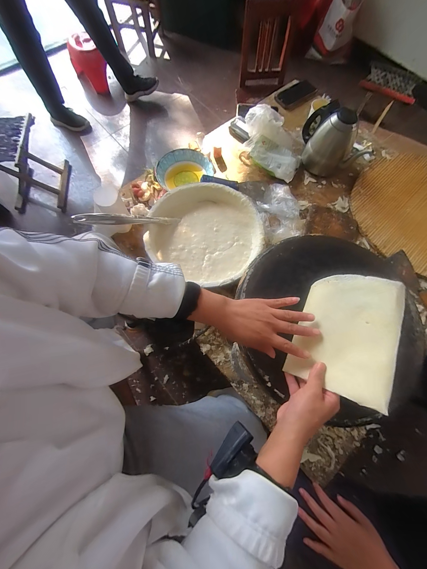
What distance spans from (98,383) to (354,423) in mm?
427

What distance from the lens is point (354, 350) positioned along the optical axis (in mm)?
337

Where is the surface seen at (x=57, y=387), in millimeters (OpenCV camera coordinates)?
(-179, 118, 258)

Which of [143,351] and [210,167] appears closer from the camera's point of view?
[210,167]

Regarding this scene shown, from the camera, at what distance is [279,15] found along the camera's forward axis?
93.1 cm

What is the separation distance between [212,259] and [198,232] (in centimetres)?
8.6

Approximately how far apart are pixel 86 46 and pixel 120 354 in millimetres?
1870

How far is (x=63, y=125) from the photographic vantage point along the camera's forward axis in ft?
4.36

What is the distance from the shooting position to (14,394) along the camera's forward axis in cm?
21.1

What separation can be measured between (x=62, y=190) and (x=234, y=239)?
118.5 centimetres

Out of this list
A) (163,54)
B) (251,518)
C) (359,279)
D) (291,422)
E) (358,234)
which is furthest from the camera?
(163,54)

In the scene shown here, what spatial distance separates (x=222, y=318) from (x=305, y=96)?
3.135ft

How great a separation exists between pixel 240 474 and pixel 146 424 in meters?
0.27

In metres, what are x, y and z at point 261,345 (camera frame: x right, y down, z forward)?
(0.081, 0.101, 0.375)

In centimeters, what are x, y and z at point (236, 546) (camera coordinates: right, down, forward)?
(2.5, 28.4, 24.3)

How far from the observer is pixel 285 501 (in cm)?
26.3

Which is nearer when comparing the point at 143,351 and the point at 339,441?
the point at 339,441

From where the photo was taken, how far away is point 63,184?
4.127 ft

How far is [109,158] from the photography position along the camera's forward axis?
4.368ft

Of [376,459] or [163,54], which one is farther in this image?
[163,54]

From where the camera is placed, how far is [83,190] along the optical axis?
1.25 m

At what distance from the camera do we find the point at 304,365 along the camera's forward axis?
1.258ft

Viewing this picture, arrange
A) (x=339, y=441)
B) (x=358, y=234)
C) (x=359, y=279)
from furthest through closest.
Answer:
(x=358, y=234) → (x=339, y=441) → (x=359, y=279)
